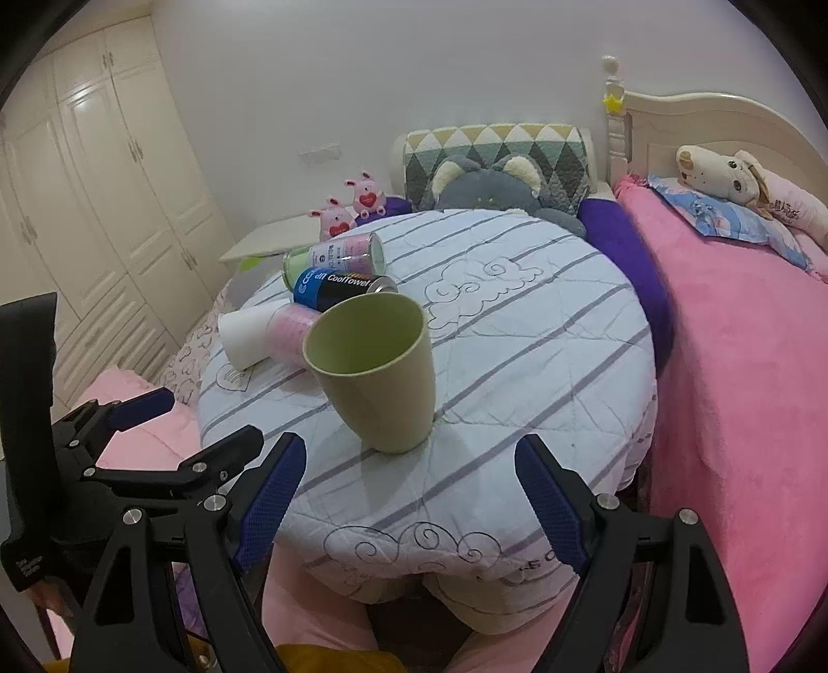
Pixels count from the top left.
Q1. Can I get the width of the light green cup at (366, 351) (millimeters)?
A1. 68

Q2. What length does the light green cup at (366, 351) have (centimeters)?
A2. 11

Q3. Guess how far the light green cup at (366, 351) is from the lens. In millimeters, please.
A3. 231

